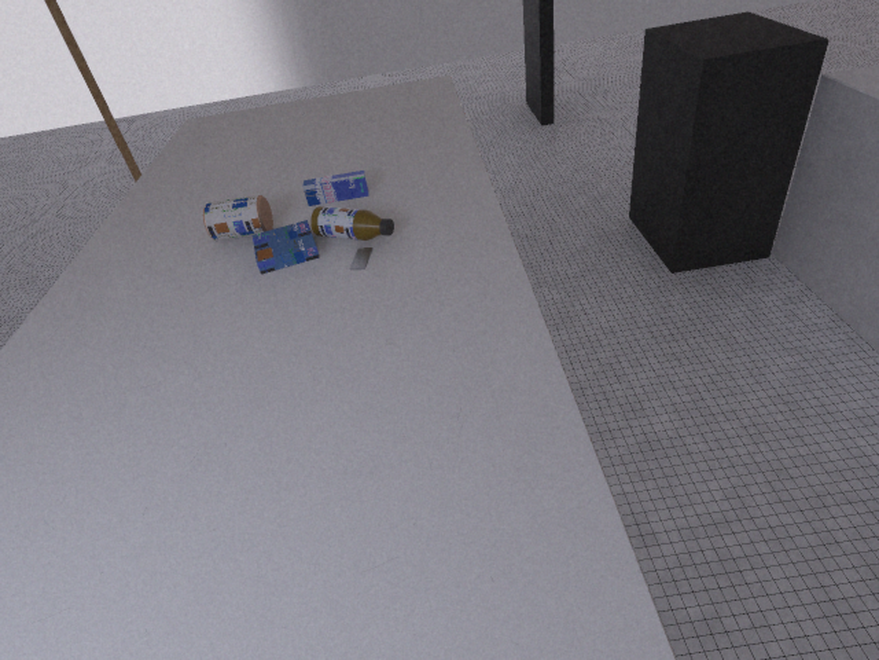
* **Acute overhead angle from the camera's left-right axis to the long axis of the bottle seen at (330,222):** 23 deg
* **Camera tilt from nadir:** 51 deg
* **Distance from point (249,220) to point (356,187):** 23.0 centimetres
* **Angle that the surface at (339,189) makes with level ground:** 90 deg
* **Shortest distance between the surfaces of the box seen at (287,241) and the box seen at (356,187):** 11.1 centimetres
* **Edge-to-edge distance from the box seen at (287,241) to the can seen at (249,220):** 1.0 centimetres
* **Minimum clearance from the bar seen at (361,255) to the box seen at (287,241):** 6.7 centimetres
